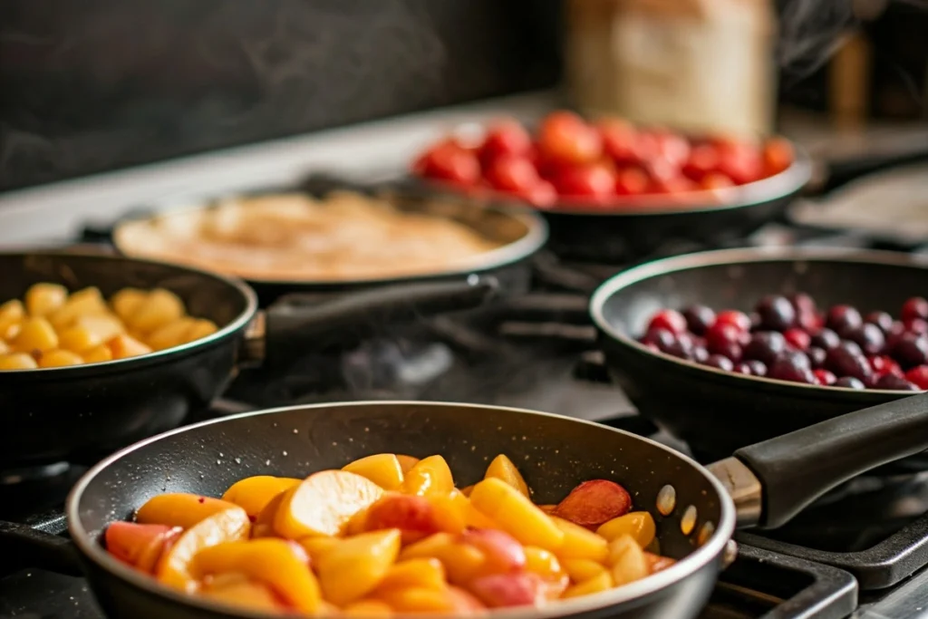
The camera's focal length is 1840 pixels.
- Kindly provide the distance between the shallow pan of berries at pixel (620, 180) and the sliced peach at pixel (265, 568).
- 61 cm
- How far back from the lens is the shallow pan of berries at pixel (620, 180)?
- 121 cm
- Between the frying pan at pixel (487, 223) and the sliced peach at pixel (265, 568), which is at greater depth?
- the frying pan
